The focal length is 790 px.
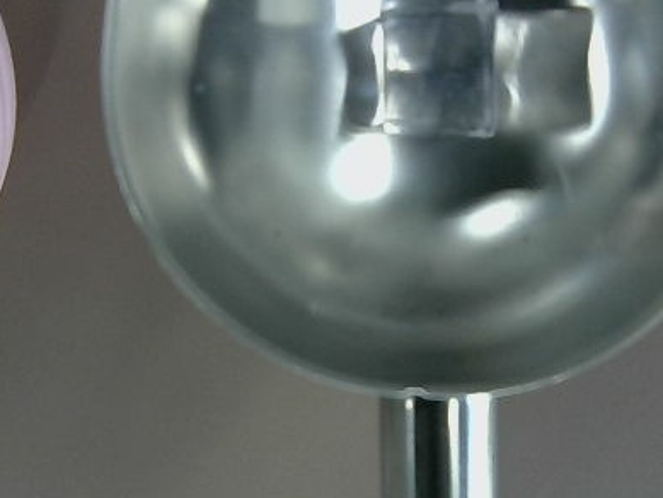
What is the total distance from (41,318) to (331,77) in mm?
295

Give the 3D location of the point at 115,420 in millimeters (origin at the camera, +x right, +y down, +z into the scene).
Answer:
(-103, 82, 381)

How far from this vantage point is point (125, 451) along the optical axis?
388 millimetres

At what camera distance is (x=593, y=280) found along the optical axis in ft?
0.36

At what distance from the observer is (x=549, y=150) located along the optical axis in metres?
0.11

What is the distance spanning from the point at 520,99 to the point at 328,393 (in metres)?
0.27

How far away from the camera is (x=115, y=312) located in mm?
357

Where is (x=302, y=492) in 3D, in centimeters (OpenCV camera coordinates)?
(-1.4, 11.7, 38.1)

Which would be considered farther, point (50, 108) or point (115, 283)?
point (115, 283)

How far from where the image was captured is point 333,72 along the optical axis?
0.11m

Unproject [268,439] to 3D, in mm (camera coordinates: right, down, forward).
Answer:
(-29, 89, 371)

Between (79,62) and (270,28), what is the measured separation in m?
0.23

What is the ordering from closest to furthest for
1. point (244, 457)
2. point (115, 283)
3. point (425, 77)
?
point (425, 77)
point (115, 283)
point (244, 457)

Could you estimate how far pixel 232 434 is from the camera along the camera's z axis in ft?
1.23

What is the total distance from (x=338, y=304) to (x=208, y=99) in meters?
0.03

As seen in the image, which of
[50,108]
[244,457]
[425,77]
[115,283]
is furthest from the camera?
[244,457]

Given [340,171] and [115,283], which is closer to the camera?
[340,171]

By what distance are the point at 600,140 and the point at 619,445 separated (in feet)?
0.88

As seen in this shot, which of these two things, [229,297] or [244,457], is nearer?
[229,297]

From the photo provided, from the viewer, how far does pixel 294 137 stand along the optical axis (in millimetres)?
109

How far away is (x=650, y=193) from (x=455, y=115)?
0.03 m

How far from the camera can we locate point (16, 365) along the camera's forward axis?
37.8 centimetres

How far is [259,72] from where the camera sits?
0.11 m
